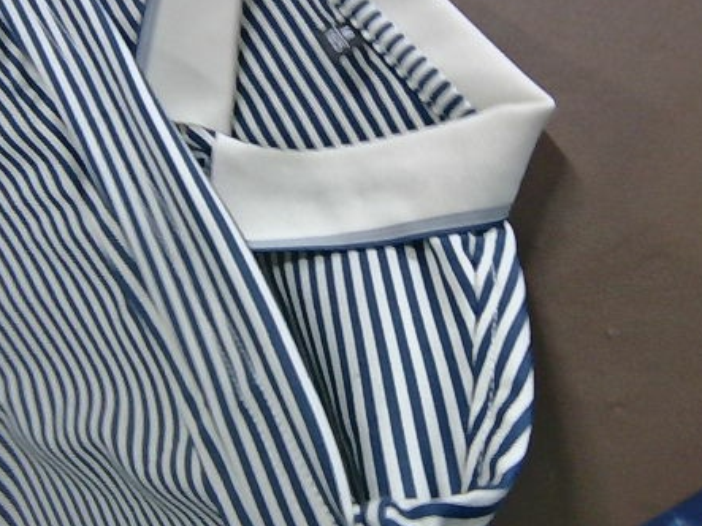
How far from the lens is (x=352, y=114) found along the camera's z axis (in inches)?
9.15

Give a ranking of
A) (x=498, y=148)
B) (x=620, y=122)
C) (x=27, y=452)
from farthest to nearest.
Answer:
1. (x=27, y=452)
2. (x=620, y=122)
3. (x=498, y=148)

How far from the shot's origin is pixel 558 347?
238 millimetres

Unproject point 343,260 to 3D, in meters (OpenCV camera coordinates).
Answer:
(-0.002, -0.001, 0.227)

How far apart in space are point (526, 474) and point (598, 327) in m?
0.053

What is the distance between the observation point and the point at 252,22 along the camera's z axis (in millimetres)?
248

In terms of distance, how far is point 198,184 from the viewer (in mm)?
237

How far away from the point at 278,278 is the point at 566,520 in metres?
0.119

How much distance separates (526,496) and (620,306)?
6.8cm

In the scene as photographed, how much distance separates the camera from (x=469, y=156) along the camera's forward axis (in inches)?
8.38

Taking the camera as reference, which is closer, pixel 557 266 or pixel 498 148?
pixel 498 148

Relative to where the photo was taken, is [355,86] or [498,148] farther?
[355,86]

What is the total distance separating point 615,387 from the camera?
0.232 m

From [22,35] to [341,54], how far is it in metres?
0.128

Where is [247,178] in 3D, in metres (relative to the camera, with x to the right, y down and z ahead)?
(-0.034, -0.028, 0.238)

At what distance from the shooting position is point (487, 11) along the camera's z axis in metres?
0.248

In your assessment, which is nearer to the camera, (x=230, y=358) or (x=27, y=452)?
(x=230, y=358)

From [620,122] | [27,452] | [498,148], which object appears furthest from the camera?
[27,452]

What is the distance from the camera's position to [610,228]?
0.762 feet

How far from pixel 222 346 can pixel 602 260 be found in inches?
4.80

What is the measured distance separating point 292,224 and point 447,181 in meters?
0.052

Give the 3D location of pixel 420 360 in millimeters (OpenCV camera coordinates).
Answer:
(20, 28, 212)

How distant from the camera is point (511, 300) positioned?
0.207 metres
